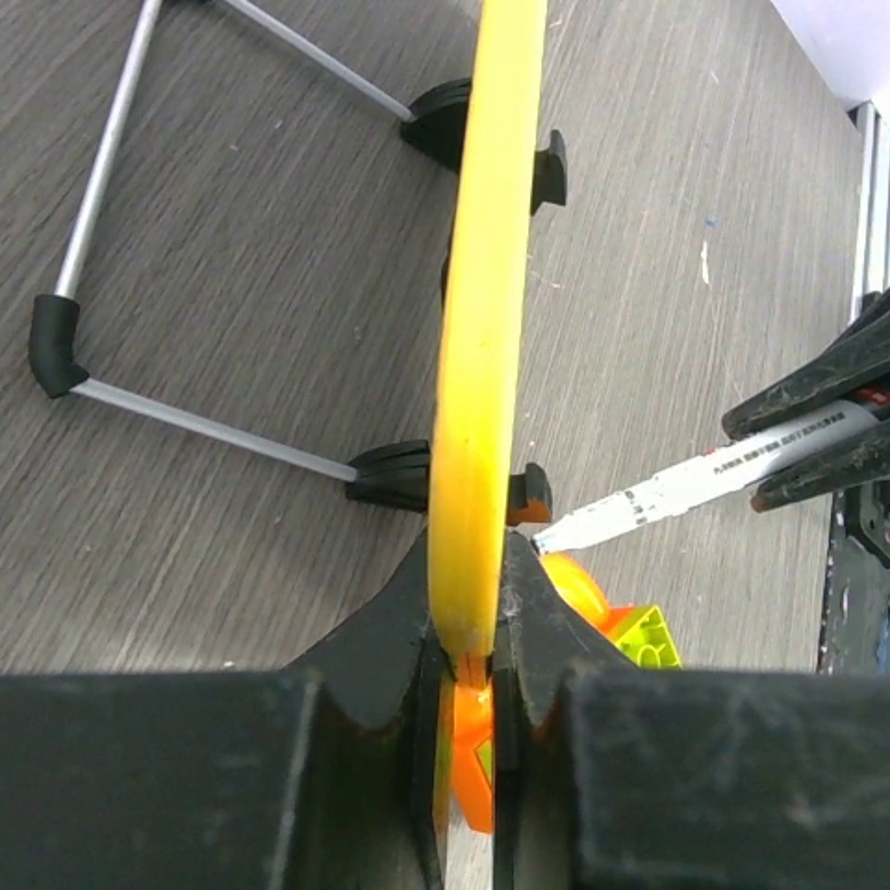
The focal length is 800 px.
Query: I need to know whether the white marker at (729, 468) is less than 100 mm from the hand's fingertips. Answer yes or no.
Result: Yes.
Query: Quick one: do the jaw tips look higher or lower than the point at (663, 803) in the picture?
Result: Higher.
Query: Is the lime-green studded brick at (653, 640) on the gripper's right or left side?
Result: Right.
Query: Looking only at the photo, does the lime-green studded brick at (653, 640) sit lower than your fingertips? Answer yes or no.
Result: Yes.
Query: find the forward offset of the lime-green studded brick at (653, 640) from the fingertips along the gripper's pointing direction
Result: 5.5 cm.
